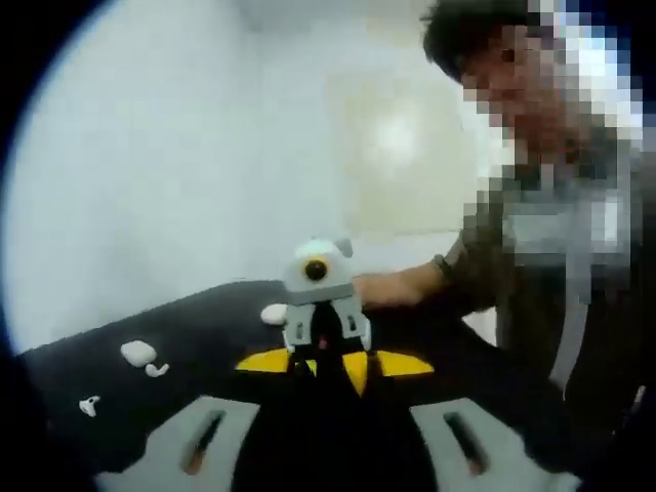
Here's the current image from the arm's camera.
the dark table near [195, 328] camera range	0.31 m
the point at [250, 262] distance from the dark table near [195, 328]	0.60 m
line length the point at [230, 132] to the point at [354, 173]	0.63 m
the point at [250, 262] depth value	0.89 m
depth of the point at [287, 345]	0.20 m
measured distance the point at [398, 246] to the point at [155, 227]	0.84 m
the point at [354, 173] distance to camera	0.80 m
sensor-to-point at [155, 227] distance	0.47 m
